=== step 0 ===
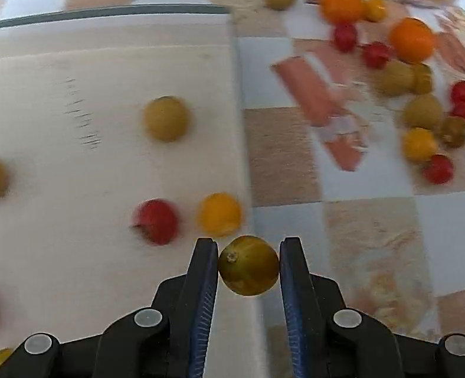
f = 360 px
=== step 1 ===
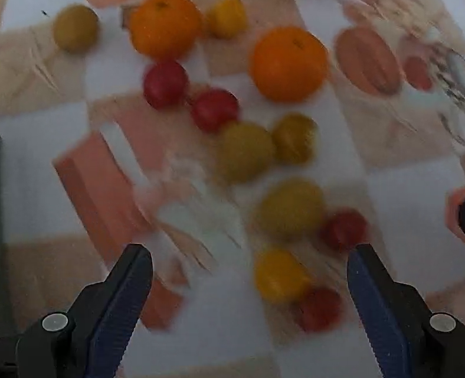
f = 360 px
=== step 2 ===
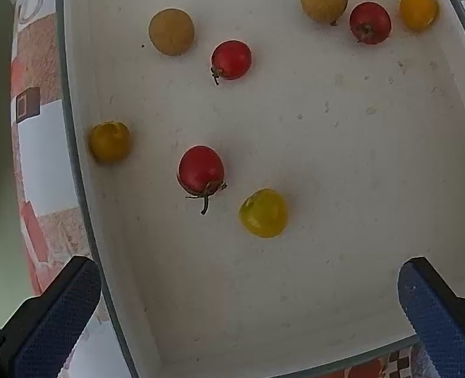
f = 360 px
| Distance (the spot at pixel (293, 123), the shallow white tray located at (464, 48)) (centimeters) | 10.2 |
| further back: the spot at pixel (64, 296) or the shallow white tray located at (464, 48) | shallow white tray located at (464, 48) |
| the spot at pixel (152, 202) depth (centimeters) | 18.9 |
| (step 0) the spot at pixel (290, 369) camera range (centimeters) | 17.0 |
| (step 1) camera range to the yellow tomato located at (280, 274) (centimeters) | 13.8 |
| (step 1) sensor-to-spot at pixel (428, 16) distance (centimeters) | 21.1 |
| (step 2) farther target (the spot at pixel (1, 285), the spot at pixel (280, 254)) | spot at pixel (1, 285) |
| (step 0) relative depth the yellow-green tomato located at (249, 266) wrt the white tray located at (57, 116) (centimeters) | -9.2 |
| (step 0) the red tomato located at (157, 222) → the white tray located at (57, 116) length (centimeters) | 10.4 |
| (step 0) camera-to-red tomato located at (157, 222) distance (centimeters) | 17.3 |
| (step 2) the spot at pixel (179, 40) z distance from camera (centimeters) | 17.6 |
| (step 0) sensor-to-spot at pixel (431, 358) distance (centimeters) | 6.6 |
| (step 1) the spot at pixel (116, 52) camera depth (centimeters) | 18.1 |
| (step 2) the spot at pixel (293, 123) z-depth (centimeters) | 18.2 |
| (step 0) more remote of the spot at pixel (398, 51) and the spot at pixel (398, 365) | spot at pixel (398, 51) |
